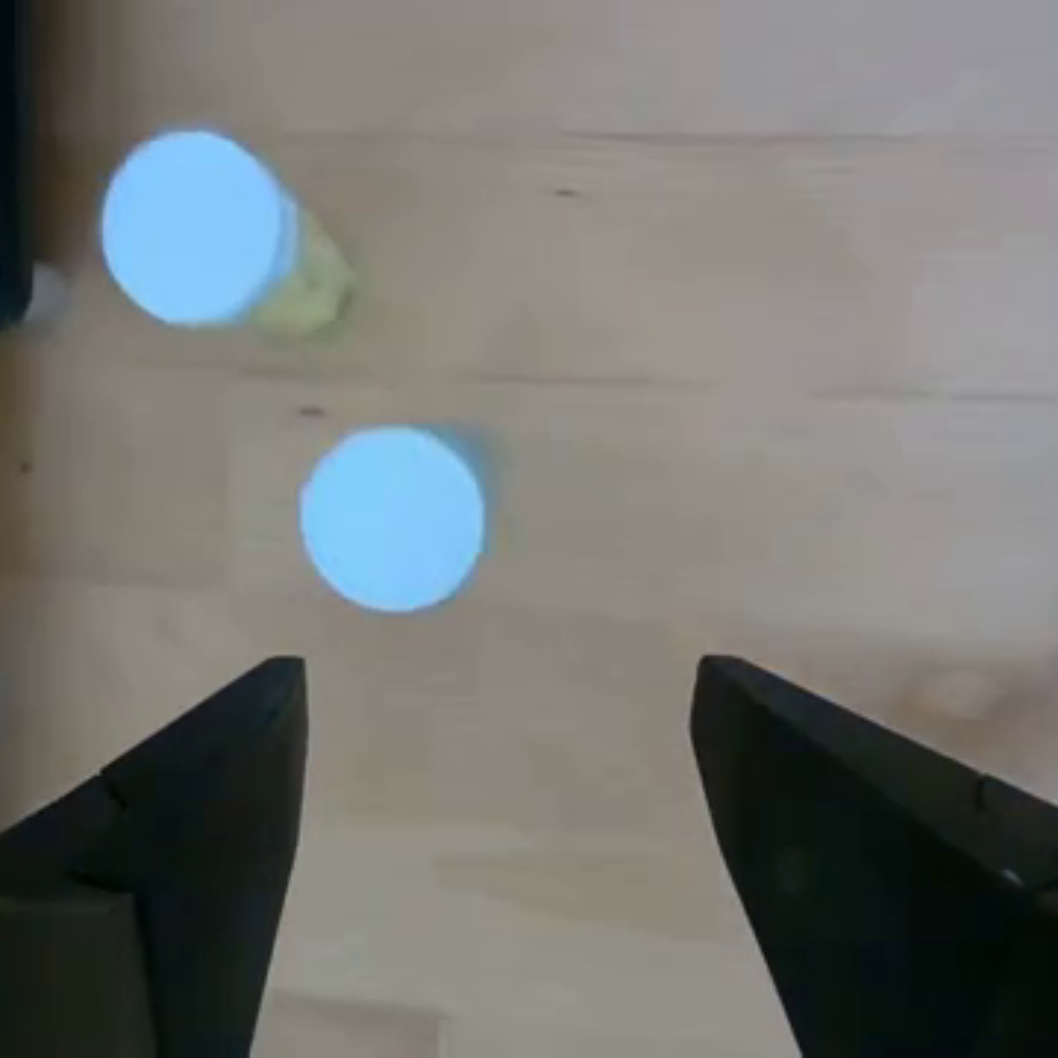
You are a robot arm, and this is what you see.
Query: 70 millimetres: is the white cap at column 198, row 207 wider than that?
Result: no
